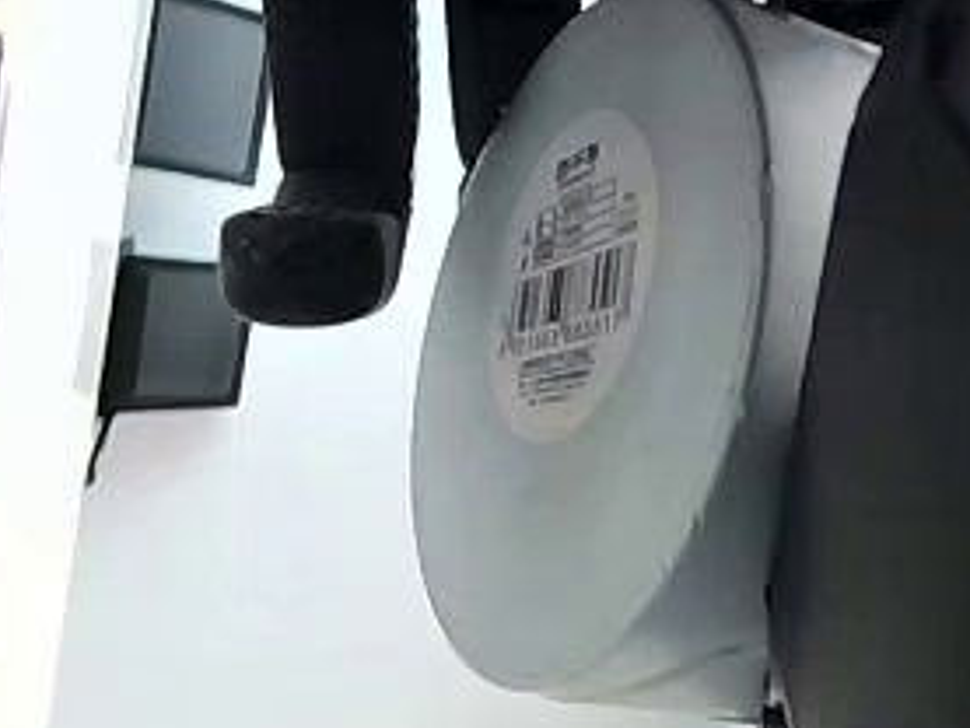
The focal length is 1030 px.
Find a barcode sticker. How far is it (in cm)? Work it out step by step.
Position in the image: (579, 257)
Edges: (554, 439), (600, 113)
Size in pixels = √((600 - 554)² + (439 - 113)²) = 329 px
Actual size ≈ 3.0 cm
Distance = focal length × actual size / size in pixels = 1030 × 3.0 / 329 = 9.4 cm
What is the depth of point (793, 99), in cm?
7.7
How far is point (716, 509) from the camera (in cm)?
7.1
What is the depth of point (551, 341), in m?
0.09
